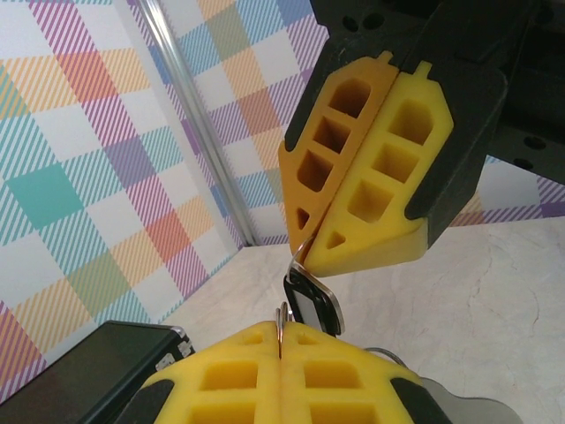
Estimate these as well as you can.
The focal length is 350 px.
Tell me the distance from the viewpoint to the point at (102, 397). No need to be exact. Spell it out.
Answer: forty centimetres
How far from the camera would you say the point at (15, 23) is? No need to be exact. Spell it out.
Answer: fifty-seven centimetres
Farther one, the point at (312, 214) or the point at (222, 25)?
Answer: the point at (222, 25)
Give the depth of the point at (17, 401) relative to the camera. No need to be exact. Spell it out.
Answer: forty-six centimetres
What's nearer the camera in this picture, the point at (385, 229) or the point at (63, 162)?
Answer: the point at (385, 229)
Next, the distance between the point at (63, 162) and the point at (17, 401). No need to be exact. Spell it out.
Answer: thirty-seven centimetres
